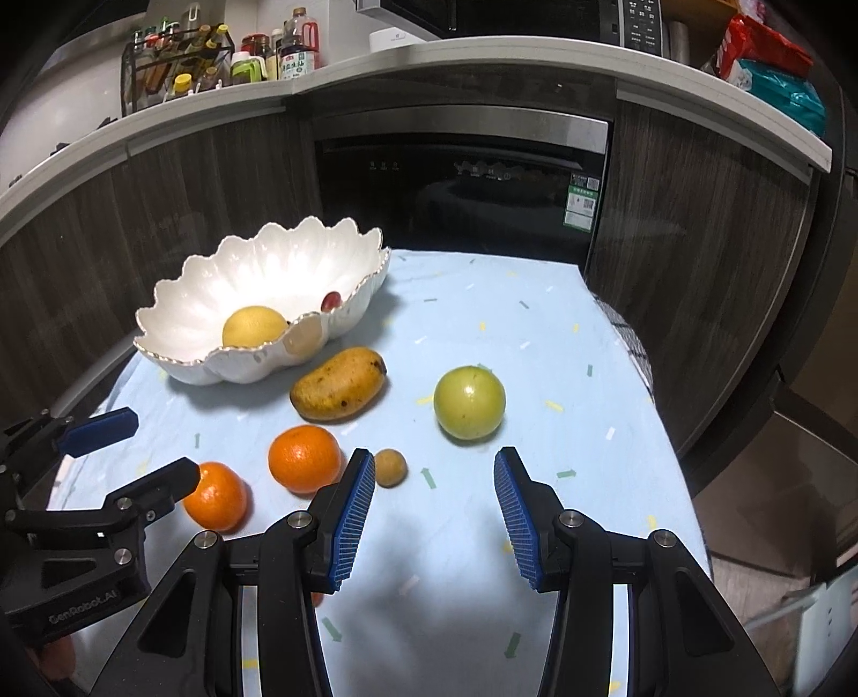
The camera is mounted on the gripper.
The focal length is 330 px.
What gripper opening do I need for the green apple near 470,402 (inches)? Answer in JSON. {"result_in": 1.8}
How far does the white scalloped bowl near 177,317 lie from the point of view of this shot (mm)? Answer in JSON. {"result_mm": 294}
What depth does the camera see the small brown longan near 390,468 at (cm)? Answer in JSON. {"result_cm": 19.2}
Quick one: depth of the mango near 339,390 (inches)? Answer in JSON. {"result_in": 8.8}
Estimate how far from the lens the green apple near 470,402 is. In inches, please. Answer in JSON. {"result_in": 7.9}
